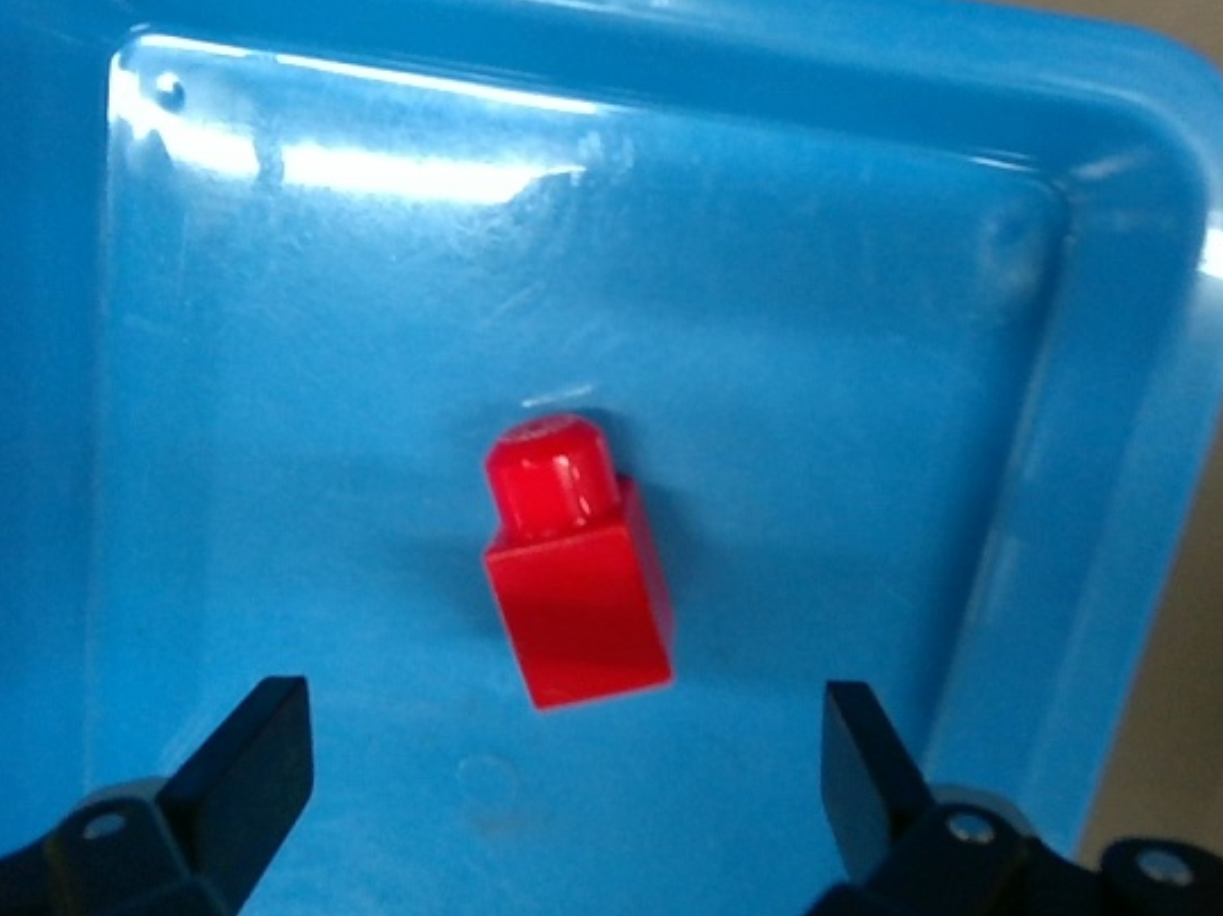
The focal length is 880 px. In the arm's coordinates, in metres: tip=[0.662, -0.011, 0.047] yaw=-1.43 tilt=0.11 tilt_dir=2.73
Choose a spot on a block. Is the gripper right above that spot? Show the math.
Block: pixel (571, 569)
Going straight down, the gripper lands at: (579, 671)
Offset right in the picture ≈ -0.001 m
Offset up in the picture ≈ 0.023 m
Picture right, in the arm's axes = (cos(yaw), sin(yaw)) = (cos(-1.43), sin(-1.43)) = (0.140, -0.990)
Picture up, in the arm's axes = (-sin(yaw), cos(yaw)) = (0.990, 0.140)
Move = offset right · picture right + offset up · picture up = -0.001 · (0.140, -0.990) + 0.023 · (0.990, 0.140) = (0.023, 0.004) m
Goal = tip + move = (0.662, -0.011) + (0.023, 0.004) = (0.685, -0.007) m
Distance to move = √(0.023² + 0.004²) = 0.023 m
Lined up (within 0.02 m)? 0.023 ≥ 0.02, so no
